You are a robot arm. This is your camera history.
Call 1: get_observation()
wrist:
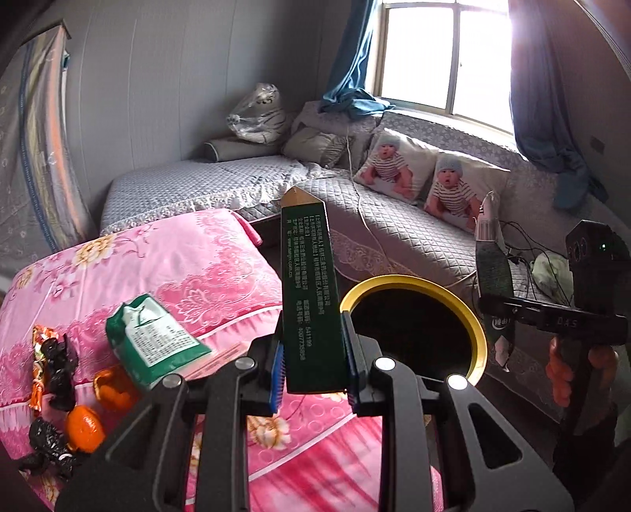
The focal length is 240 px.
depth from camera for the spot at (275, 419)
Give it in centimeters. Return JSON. {"estimate_cm": 19.8}
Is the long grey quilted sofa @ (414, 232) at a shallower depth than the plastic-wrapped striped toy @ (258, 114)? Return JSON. {"estimate": true}
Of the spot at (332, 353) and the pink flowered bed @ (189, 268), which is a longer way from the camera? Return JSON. {"estimate": "pink flowered bed @ (189, 268)"}
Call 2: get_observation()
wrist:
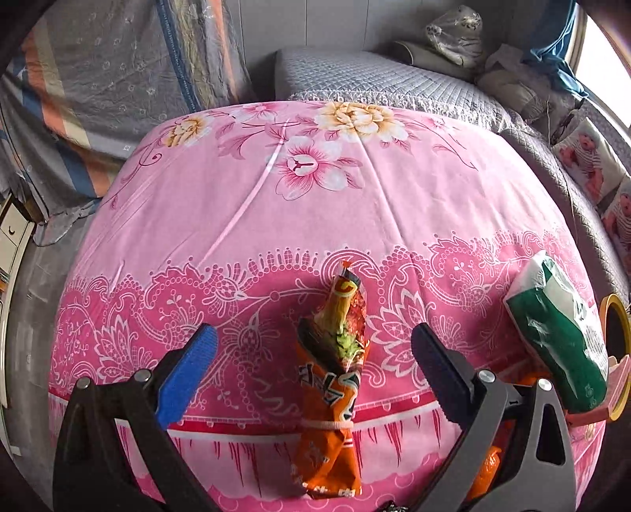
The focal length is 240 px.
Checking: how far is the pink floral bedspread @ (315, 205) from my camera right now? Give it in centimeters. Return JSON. {"estimate_cm": 21.5}
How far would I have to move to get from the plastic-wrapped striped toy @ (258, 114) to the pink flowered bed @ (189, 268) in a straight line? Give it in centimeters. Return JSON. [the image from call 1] {"estimate_cm": 164.9}
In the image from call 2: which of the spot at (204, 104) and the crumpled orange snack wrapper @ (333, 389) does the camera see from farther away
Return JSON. {"estimate": "spot at (204, 104)"}
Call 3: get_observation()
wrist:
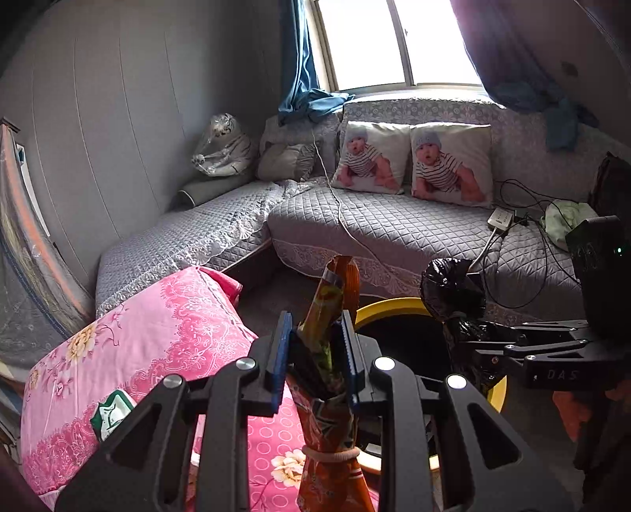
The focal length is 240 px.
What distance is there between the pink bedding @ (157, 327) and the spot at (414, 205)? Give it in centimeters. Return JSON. {"estimate_cm": 94.8}
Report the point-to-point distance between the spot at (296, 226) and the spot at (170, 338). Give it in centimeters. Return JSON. {"estimate_cm": 74.1}
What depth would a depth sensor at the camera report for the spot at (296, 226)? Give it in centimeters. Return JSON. {"estimate_cm": 101.1}
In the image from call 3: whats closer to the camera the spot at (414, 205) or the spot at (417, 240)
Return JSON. {"estimate": "spot at (417, 240)"}
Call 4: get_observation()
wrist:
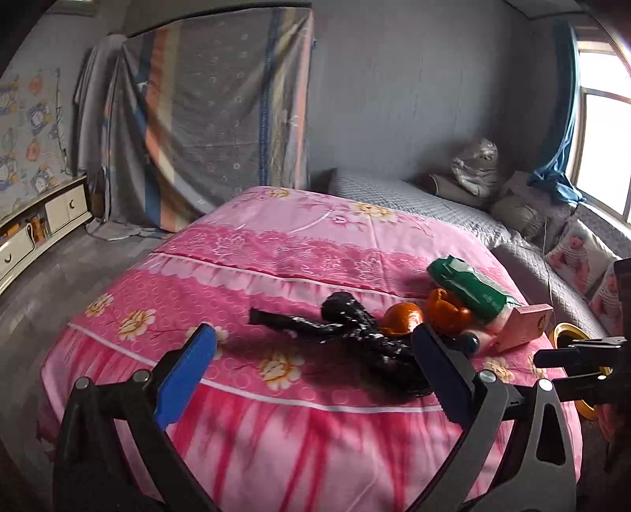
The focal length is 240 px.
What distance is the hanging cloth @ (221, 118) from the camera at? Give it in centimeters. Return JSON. {"estimate_cm": 123.7}
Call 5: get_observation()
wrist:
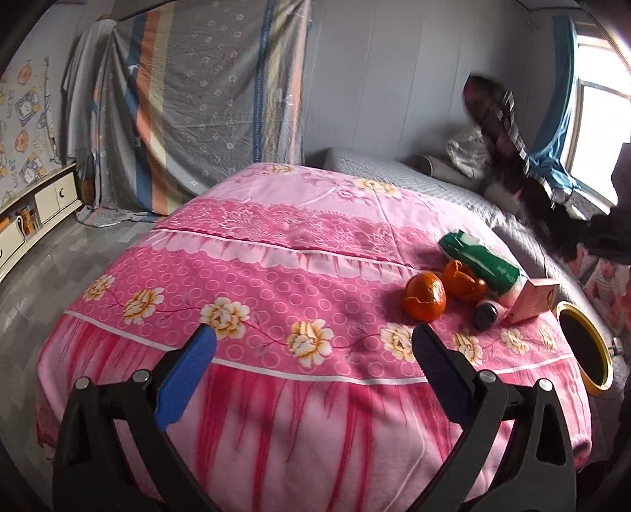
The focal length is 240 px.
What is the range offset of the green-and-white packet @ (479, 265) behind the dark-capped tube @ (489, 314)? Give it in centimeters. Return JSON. {"estimate_cm": 6.3}
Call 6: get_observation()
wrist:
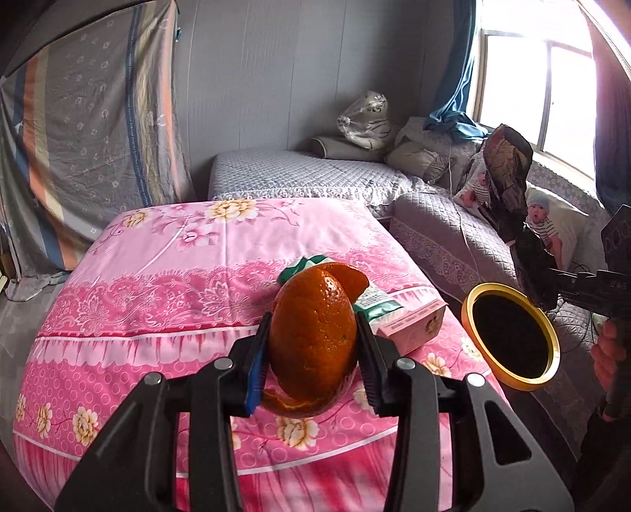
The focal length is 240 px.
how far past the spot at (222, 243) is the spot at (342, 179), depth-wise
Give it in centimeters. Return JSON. {"estimate_cm": 84.3}
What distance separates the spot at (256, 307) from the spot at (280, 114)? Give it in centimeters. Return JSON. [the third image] {"estimate_cm": 128.8}
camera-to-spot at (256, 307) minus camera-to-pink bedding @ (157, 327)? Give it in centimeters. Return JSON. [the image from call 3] {"estimate_cm": 84.3}
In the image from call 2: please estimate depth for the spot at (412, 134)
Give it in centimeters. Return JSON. {"estimate_cm": 28.9}
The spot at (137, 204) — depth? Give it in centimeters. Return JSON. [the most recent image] {"estimate_cm": 112.2}
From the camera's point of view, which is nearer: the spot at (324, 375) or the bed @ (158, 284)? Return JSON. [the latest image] {"estimate": "spot at (324, 375)"}
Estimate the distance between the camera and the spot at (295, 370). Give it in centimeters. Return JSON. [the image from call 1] {"estimate_cm": 8.9}
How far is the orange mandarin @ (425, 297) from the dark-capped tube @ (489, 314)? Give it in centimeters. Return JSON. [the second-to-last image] {"estimate_cm": 9.1}
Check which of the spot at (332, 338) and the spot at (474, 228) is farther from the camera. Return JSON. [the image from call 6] {"estimate": "spot at (474, 228)"}
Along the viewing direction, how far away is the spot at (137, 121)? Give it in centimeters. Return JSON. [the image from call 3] {"estimate_cm": 121.8}
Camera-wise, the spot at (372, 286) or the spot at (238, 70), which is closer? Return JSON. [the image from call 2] {"estimate": "spot at (372, 286)"}
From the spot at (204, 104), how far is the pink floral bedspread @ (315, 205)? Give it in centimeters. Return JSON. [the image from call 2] {"estimate_cm": 109.1}
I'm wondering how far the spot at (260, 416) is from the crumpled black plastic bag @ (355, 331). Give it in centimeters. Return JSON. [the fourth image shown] {"estimate_cm": 11.4}
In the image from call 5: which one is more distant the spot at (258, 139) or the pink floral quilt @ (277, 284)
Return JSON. {"estimate": "spot at (258, 139)"}
